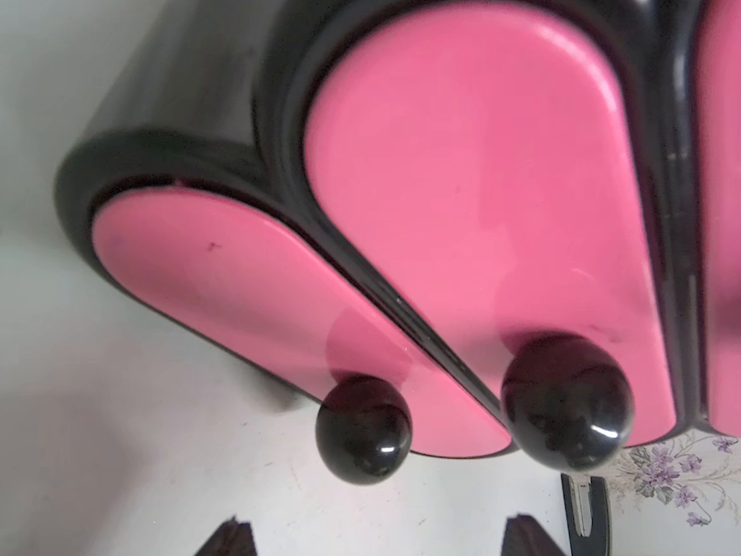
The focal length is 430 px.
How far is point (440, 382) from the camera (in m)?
0.13
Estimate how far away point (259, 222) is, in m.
0.08
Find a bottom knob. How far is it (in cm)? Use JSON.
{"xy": [361, 418], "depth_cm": 12.1}
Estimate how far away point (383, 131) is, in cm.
6.1
